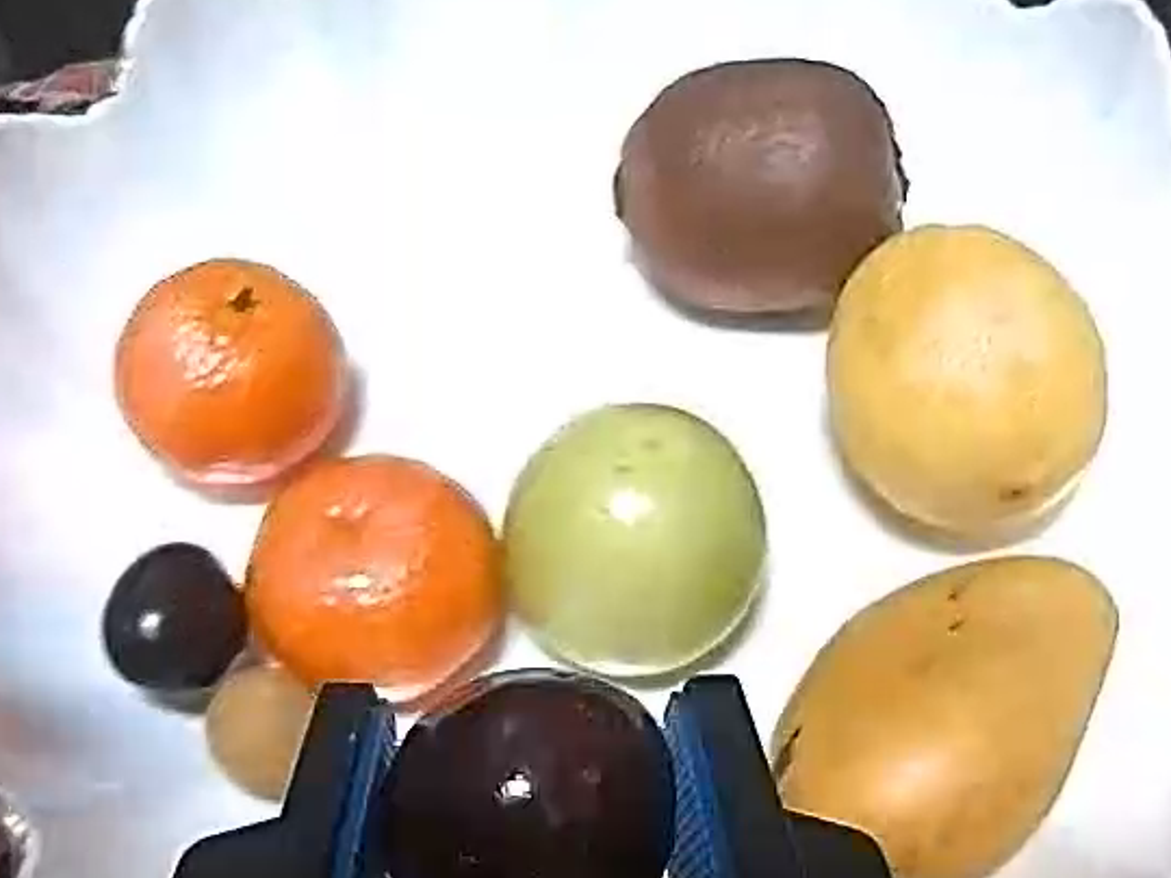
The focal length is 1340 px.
[request] If the kiwi gets towed away from the middle of the image, which side goes first, left or right?
[reply] Right.
[request] Suppose the green apple gets towed away from the yellow round fruit at pixel (968, 367). Which side of the green apple is at the back, right or left?
[reply] Right.
[request] Suppose a caption reads 'the kiwi appears on the right side of the yellow round fruit at pixel (968, 367)'. Is the caption correct?
[reply] No.
[request] Cropping in from just one edge, from which edge, bottom or top, would the kiwi survive longer than the green apple?
[reply] Bottom.
[request] Turn the image a quarter turn counterclockwise. Which of the kiwi or the yellow round fruit at pixel (968, 367) would then be further right?
[reply] The yellow round fruit.
[request] Which side should I shove the white scalloped plate at pixel (402, 122) from, left or right, so it slides out of the frame across the closer side edge?
[reply] Right.
